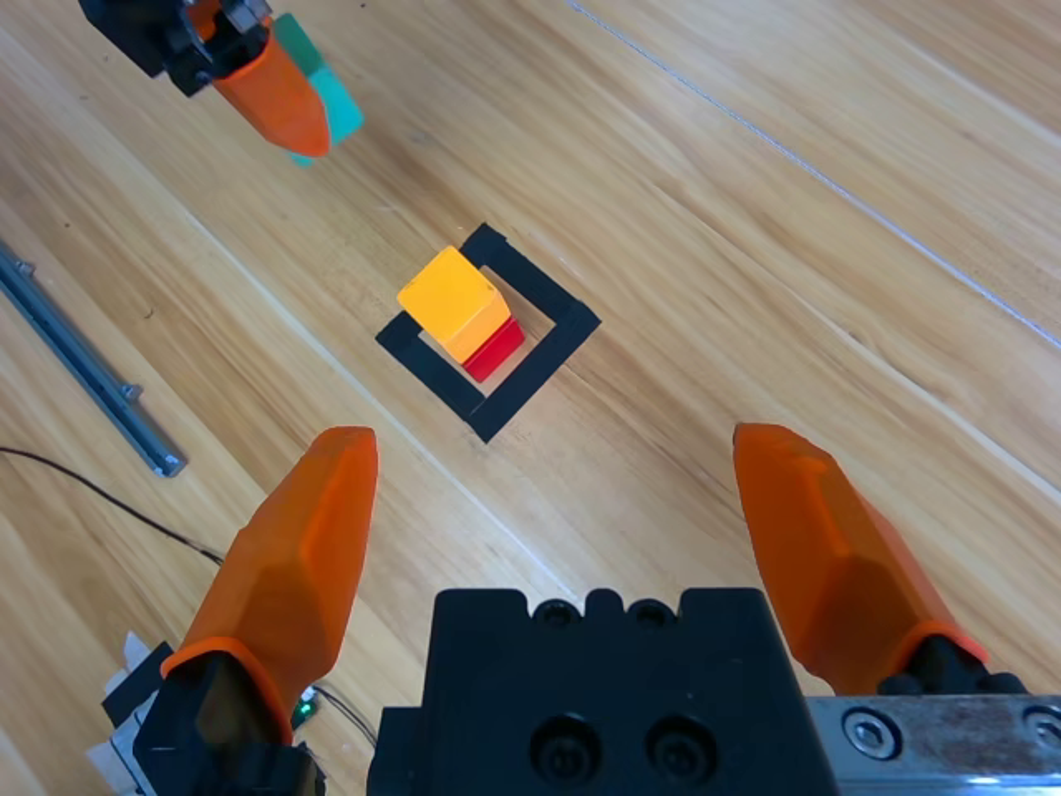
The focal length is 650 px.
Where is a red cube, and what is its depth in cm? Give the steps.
Location: (494, 349)
Edges: (470, 374), (521, 327)
Span in pixels = √((521 - 470)² + (374 - 327)²) = 69 px
True span ≈ 4.1 cm
Distance = focal length × true span / span in pixels = 650 × 4.1 / 69 = 38.6 cm
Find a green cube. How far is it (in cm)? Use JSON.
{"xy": [324, 90], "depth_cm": 29.0}
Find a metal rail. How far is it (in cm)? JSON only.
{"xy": [83, 367], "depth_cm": 42.8}
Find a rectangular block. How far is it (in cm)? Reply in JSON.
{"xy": [453, 300], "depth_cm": 32.6}
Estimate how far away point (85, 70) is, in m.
0.491
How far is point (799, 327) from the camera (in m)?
0.377
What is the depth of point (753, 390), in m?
0.375
